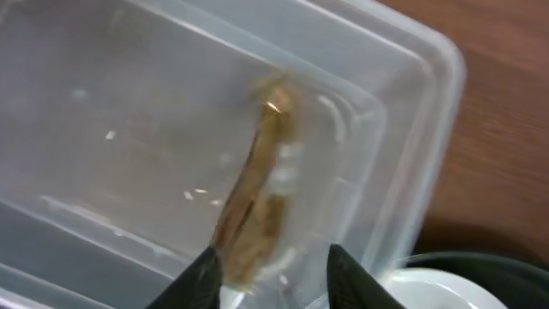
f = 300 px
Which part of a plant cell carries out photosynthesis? The chloroplast.
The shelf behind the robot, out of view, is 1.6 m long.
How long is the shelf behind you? The shelf behind me is 1.6 m long.
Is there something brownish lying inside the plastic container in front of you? Yes, a brownish item is lying inside the container.
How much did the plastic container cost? Can't tell from the photo.
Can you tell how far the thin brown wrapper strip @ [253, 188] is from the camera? Maybe 23.1 centimetres.
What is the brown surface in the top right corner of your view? A wooden tabletop.
